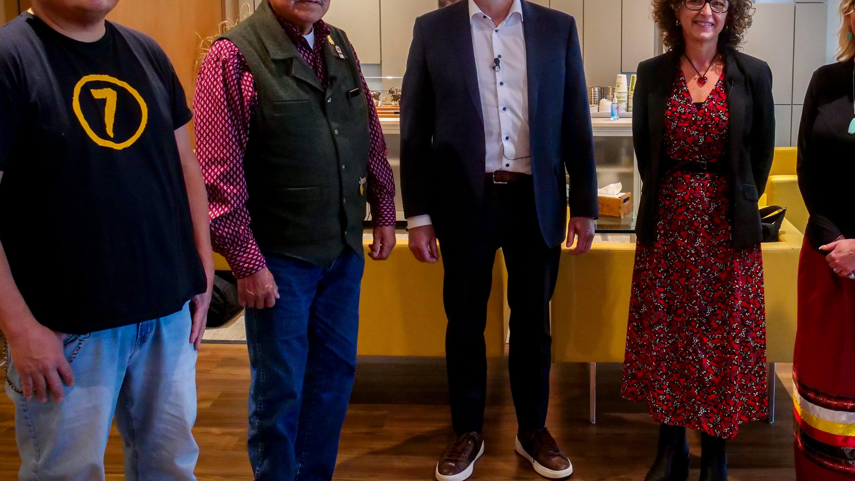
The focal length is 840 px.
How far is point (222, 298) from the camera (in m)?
4.391
